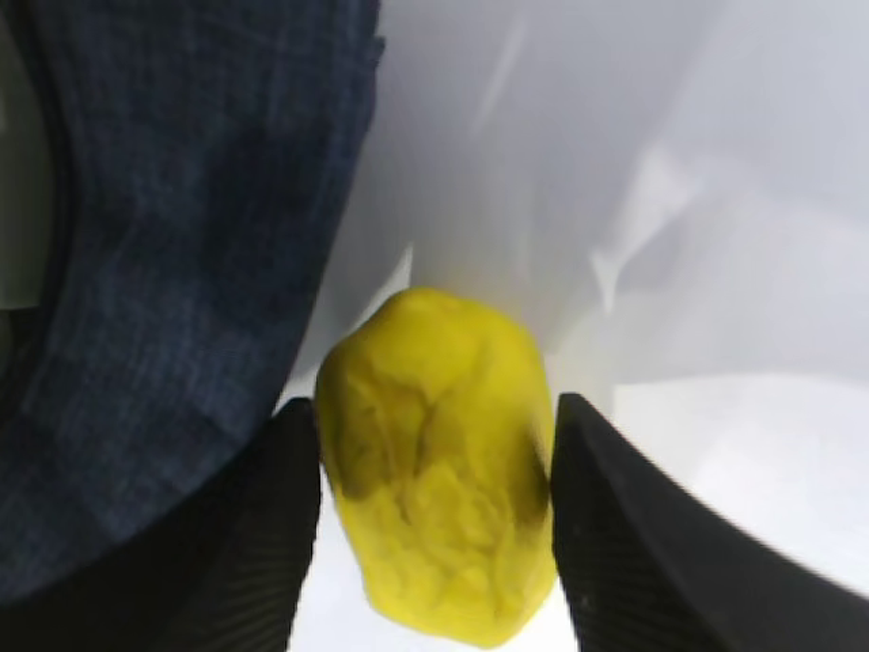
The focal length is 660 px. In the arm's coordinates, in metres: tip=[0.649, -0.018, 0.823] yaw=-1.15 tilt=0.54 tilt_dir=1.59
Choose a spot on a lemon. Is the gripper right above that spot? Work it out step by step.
Lemon: pixel (435, 463)
Spot straight below the gripper: (431, 441)
Offset right in the picture ≈ 0.004 m
Offset up in the picture ≈ -0.002 m
Picture right, in the arm's axes = (cos(yaw), sin(yaw)) = (cos(-1.15), sin(-1.15)) = (0.408, -0.913)
Picture up, in the arm's axes = (-sin(yaw), cos(yaw)) = (0.913, 0.408)
Move = offset right * picture right + offset up * picture up = 0.004 * (0.408, -0.913) + (-0.002) * (0.913, 0.408) = (0.000, -0.004) m
Goal = tip + move = (0.649, -0.018) + (0.000, -0.004) = (0.649, -0.022) m
Length of the move = sqrt(0.000^2 + (-0.004)^2) = 0.004 m
Lined up (within 0.02 m)? 0.004 < 0.02, so yes
